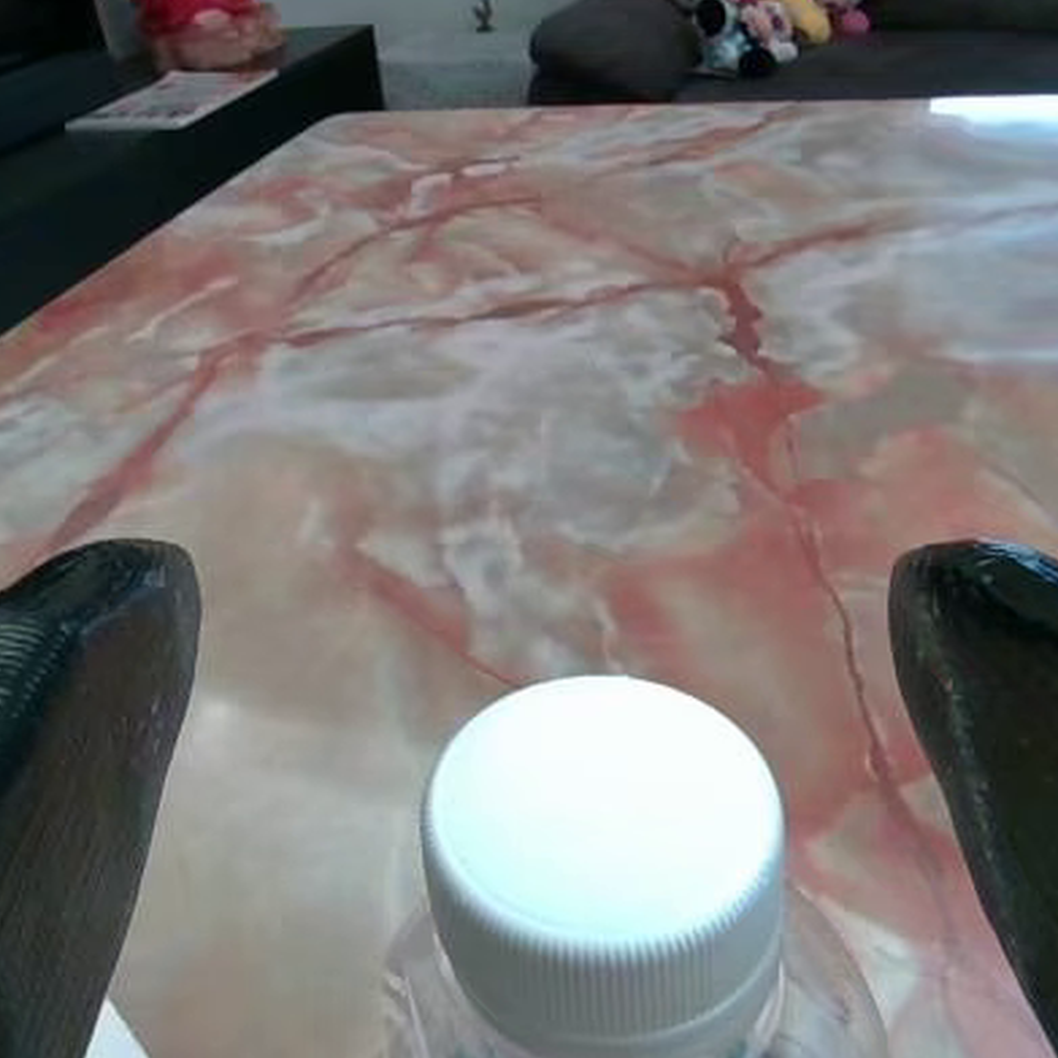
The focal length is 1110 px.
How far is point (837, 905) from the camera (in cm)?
22.3
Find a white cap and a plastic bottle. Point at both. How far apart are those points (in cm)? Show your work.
White cap: at (602, 813), depth ≈ 8.7 cm
Plastic bottle: at (612, 975), depth ≈ 7.8 cm
Gap across the image ≈ 0.9 cm
Depth gap = 8.7 - 7.8 = 0.9 cm
Total distance = √(gap across the image² + depth gap²) = √(0.9² + 0.9²) = 1.3 cm
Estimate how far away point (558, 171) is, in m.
0.635
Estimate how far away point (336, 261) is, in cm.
56.2
